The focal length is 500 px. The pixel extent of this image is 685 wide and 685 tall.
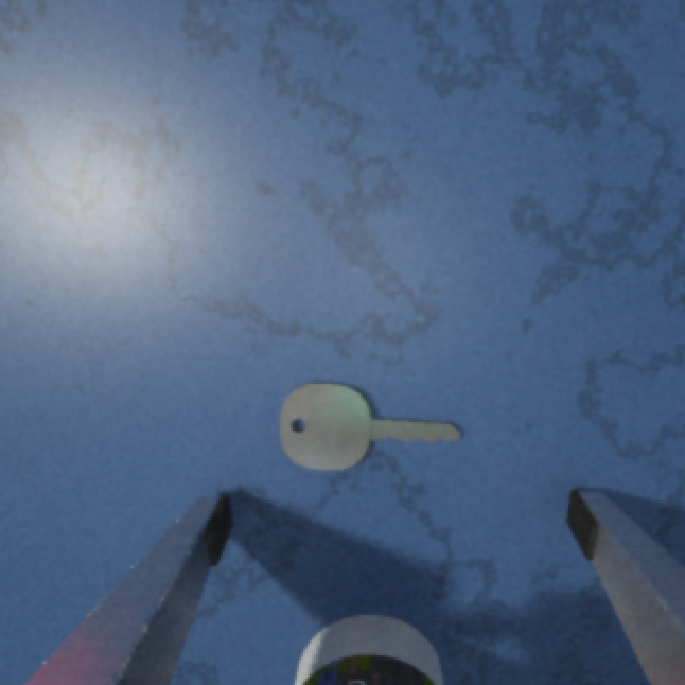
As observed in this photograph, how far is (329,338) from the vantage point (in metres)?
0.136

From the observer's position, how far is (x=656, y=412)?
0.133 metres

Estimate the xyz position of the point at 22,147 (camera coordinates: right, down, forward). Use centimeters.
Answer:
(-8.1, -5.0, 13.4)

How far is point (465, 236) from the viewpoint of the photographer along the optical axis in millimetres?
128

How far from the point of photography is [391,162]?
0.126m

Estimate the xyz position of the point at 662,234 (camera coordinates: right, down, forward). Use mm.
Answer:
(85, -29, 124)

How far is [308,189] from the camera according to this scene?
13.0 cm

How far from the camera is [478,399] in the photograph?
0.447 feet

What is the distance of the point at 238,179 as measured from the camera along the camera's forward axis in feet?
0.429

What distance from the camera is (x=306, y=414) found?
13.8 cm

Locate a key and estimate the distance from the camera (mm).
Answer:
[344,427], 138 mm
